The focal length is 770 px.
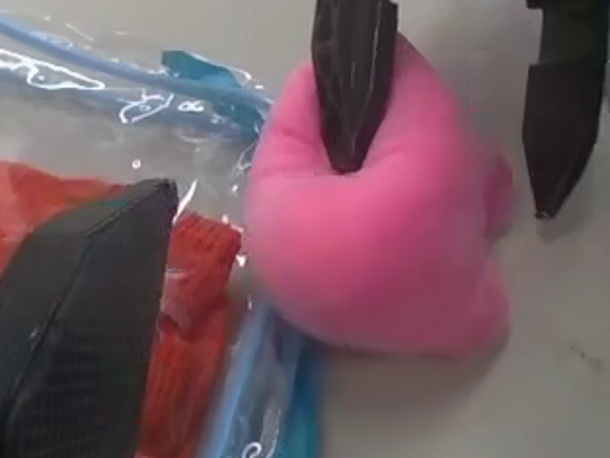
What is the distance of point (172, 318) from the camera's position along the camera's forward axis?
194 millimetres

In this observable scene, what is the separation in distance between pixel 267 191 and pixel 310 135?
2.1 centimetres

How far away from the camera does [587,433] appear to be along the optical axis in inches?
8.08

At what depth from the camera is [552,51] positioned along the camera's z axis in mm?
236

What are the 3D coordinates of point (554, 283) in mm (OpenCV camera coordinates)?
(74, 16, 231)

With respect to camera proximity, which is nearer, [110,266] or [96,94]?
[110,266]

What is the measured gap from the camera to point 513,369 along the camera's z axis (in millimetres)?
215

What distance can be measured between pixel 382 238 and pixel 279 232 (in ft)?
0.083

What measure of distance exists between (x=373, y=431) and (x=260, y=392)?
0.101 feet

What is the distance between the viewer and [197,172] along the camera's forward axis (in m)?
0.248

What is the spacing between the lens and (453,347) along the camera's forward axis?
0.209 meters

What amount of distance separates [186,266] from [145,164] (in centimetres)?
6.0

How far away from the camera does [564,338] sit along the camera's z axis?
8.70 inches

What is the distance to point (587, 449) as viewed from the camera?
203mm

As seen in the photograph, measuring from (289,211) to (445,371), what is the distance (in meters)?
0.064

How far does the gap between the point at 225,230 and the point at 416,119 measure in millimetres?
60

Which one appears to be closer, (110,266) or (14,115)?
(110,266)

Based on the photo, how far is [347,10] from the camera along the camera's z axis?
7.92 inches

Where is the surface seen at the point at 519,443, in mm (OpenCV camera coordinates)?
(55, 55, 203)

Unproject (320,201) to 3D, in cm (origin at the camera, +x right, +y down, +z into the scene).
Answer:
(0.4, -0.7, 18.9)

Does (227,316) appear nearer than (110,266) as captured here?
No
